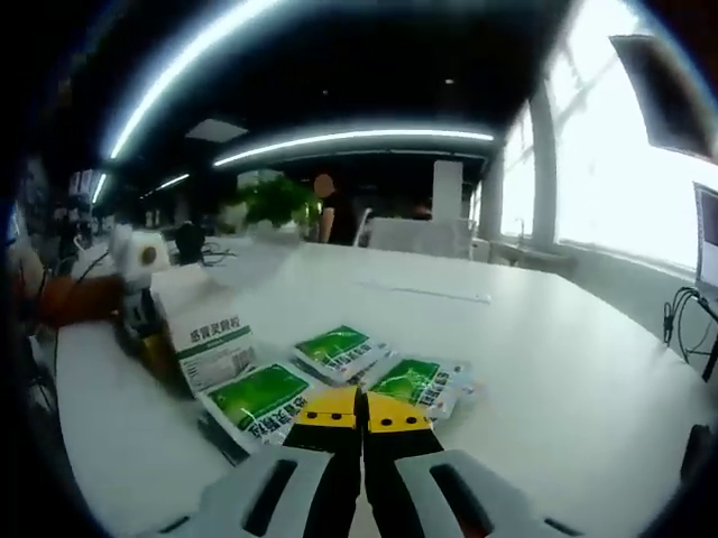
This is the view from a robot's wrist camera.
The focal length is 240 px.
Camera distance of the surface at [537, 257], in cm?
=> 139.1 cm
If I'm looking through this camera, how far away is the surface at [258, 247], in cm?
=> 24.6 cm
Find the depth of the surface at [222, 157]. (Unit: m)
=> 3.668 m
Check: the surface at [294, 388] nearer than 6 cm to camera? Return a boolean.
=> False
